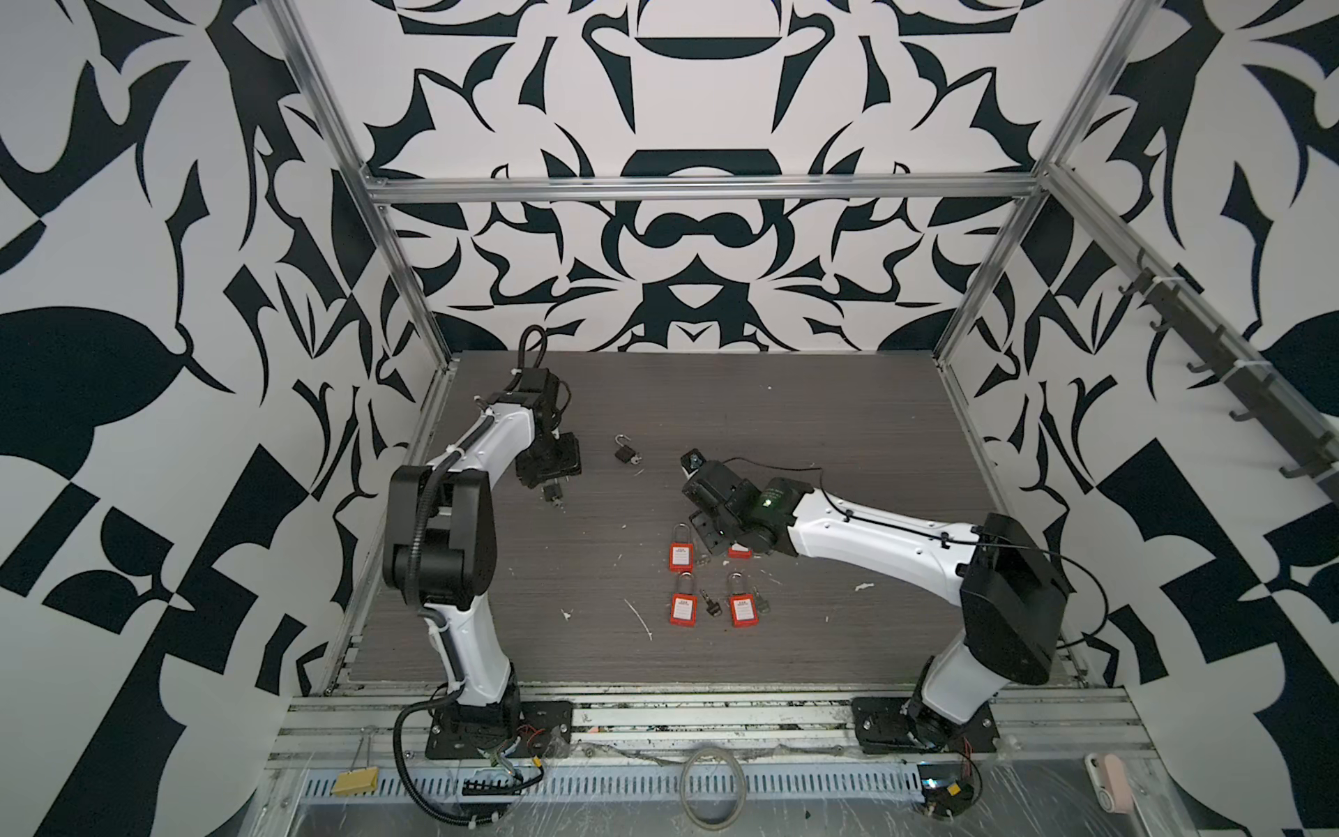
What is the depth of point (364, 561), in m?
0.967
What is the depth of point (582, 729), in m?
0.761
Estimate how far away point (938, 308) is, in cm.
119.2
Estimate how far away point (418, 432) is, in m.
1.168
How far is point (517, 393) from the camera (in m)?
0.737
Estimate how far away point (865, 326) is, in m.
1.240
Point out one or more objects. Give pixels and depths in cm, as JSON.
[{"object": "red padlock", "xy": [745, 612], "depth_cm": 84.7}, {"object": "small black padlock", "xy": [625, 453], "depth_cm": 106.5}]
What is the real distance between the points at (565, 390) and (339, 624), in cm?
56.0
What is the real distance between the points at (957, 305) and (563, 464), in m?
0.936
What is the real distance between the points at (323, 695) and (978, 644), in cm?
93.1
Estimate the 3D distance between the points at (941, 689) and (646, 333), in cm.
89.4
